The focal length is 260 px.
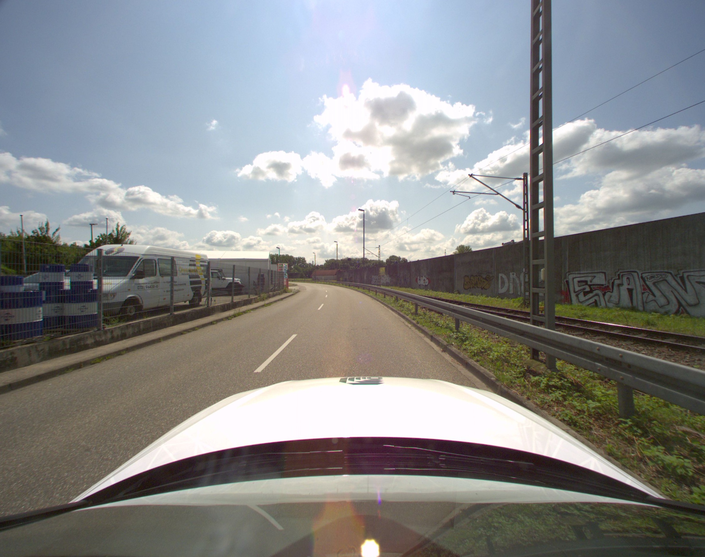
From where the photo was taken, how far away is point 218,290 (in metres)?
11.9

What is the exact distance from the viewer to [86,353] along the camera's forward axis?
534 cm

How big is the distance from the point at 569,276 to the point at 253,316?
17.0 meters

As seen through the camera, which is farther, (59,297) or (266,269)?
(266,269)

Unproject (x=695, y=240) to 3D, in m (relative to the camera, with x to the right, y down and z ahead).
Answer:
(13.05, -1.38, 10.17)

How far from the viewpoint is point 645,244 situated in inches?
461

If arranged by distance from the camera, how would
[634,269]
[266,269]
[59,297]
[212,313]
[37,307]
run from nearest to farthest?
[37,307] < [59,297] < [212,313] < [634,269] < [266,269]

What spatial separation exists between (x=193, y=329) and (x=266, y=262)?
15.5m

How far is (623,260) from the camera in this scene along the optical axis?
41.1ft

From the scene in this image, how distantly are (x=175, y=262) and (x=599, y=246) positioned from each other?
19.2 m

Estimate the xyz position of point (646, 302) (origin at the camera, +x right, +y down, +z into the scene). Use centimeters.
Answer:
(1283, 112, 1171)

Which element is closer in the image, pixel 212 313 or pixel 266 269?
pixel 212 313

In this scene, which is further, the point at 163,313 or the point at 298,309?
the point at 298,309

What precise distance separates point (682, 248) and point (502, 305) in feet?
24.1

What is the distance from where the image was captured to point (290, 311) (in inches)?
483

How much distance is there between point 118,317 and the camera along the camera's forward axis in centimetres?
680

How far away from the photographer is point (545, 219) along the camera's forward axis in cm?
362

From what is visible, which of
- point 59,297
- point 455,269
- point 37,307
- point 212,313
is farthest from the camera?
point 455,269

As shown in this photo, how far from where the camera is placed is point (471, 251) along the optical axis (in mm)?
24287

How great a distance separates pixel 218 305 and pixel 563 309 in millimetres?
16322

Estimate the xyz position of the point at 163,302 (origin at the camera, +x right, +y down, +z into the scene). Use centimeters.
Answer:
(-709, 91, 966)

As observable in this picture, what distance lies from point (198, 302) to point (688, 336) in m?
15.6

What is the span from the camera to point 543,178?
144 inches
